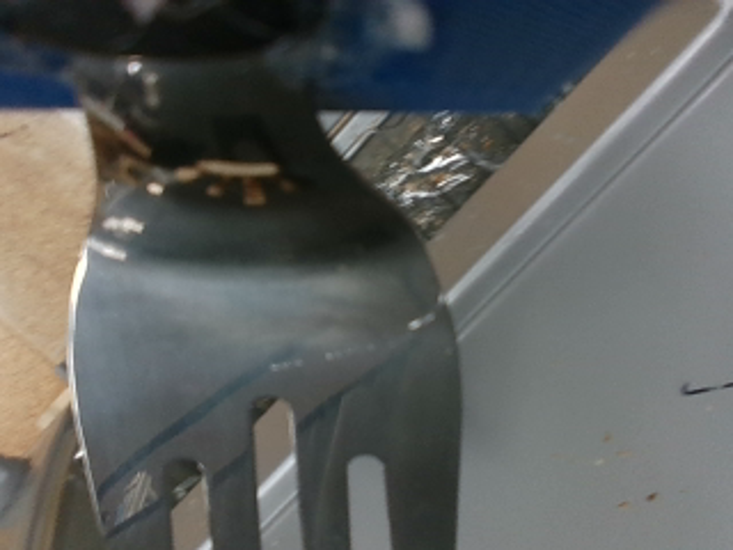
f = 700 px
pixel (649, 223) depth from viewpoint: 180 millimeters
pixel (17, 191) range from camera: 402 millimeters
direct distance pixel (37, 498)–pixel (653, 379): 251 millimeters
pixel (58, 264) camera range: 418 millimeters
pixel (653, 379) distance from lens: 194 millimeters
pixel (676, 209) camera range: 180 millimeters
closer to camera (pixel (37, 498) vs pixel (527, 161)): pixel (527, 161)
